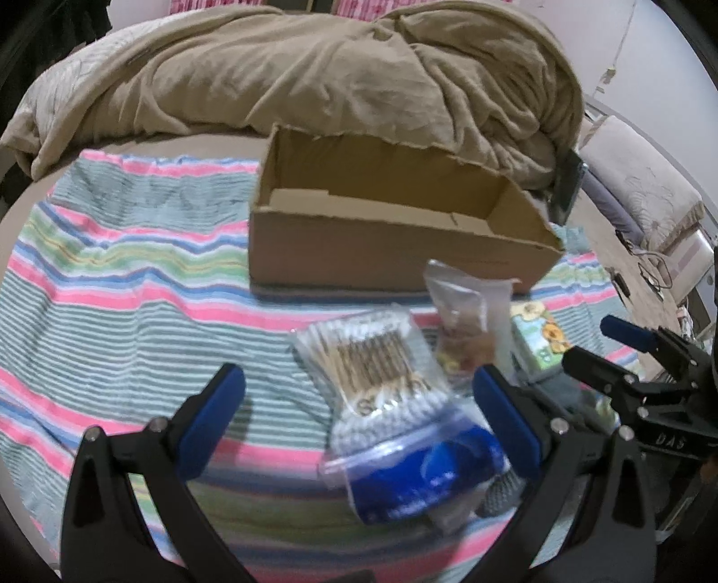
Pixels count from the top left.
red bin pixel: Not found
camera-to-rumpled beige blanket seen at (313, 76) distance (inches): 12.1
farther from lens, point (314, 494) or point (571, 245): point (571, 245)
